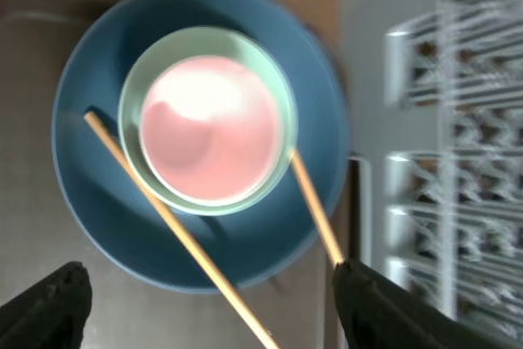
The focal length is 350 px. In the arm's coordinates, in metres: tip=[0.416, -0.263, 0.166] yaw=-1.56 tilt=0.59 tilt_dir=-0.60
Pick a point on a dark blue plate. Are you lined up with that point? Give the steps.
Dark blue plate: pixel (253, 240)
Spot straight below the gripper: (124, 205)
Gap right in the picture: about 0.091 m
Gap up in the picture: about -0.026 m
Picture right, in the arm's axes = (cos(yaw), sin(yaw)) = (cos(-1.56), sin(-1.56)) = (0.011, -1.000)
Picture up, in the arm's axes = (-sin(yaw), cos(yaw)) = (1.000, 0.011)
Move = gap right * picture right + gap up * picture up = 0.091 * (0.011, -1.000) + (-0.026) * (1.000, 0.011) = (-0.025, -0.091) m
Goal = tip + move = (0.416, -0.263) + (-0.025, -0.091) = (0.391, -0.354) m
Distance to move = sqrt((-0.025)^2 + (-0.091)^2) = 0.094 m
Lined up (within 0.02 m)? 0.094 >= 0.02, so no
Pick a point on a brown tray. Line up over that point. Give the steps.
Brown tray: pixel (9, 231)
Spot straight below the gripper: (124, 205)
Gap right in the picture: about -0.074 m
Gap up in the picture: about -0.016 m
Picture right, in the arm's axes = (cos(yaw), sin(yaw)) = (cos(-1.56), sin(-1.56)) = (0.011, -1.000)
Picture up, in the arm's axes = (-sin(yaw), cos(yaw)) = (1.000, 0.011)
Move = gap right * picture right + gap up * picture up = -0.074 * (0.011, -1.000) + (-0.016) * (1.000, 0.011) = (-0.017, 0.074) m
Goal = tip + move = (0.416, -0.263) + (-0.017, 0.074) = (0.399, -0.189) m
Distance to move = sqrt((-0.017)^2 + 0.074^2) = 0.076 m
Lined up before the move (within 0.02 m)? 0.076 >= 0.02, so no
